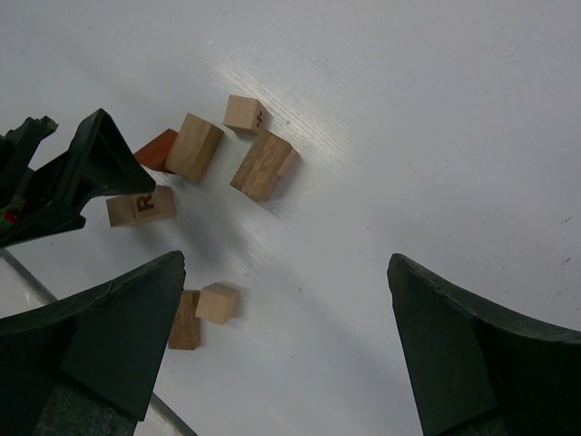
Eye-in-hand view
Question: If you slide a card upward over the picture from the bottom, which of the brick seen at (263, 166) or the tan cube seen at (218, 302) disappears sooner? Format: JSON
Answer: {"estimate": "the tan cube"}

Question: Cropping away the upper part of the picture bit by bit, which of the tan cube seen at (218, 302) or the brick seen at (263, 166) is the last to remain? Format: JSON
Answer: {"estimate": "the tan cube"}

